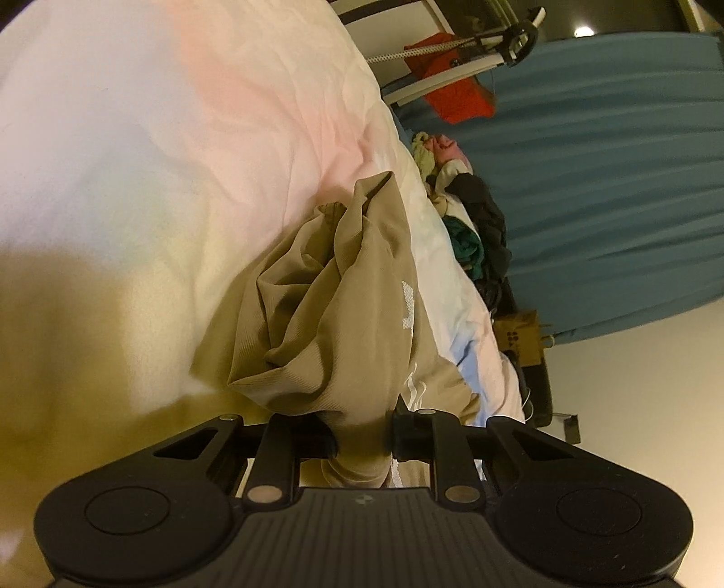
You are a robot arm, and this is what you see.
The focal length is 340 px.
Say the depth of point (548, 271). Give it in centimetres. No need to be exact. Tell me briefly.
It's roughly 165 cm from the lens.
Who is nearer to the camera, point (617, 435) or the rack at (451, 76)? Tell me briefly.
Going with the rack at (451, 76).
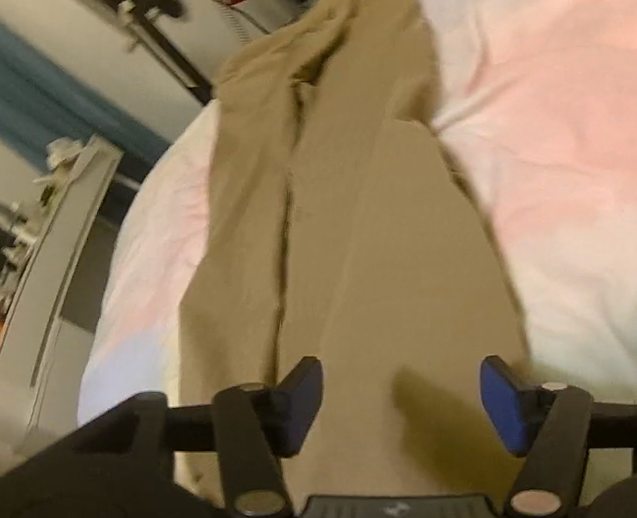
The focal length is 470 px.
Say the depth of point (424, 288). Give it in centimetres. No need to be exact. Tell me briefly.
It's roughly 22 cm from the lens.
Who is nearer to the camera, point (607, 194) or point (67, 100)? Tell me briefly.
Going with point (607, 194).
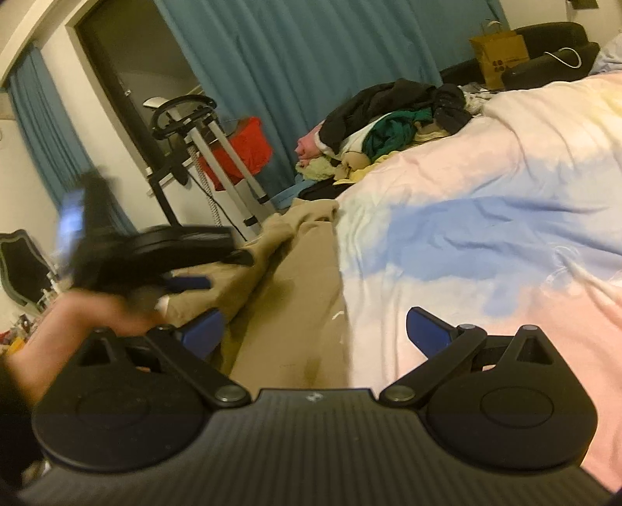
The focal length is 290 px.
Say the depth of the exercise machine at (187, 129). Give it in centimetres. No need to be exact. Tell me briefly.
It's roughly 85 cm from the lens.
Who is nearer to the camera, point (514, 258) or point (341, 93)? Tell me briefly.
Going with point (514, 258).
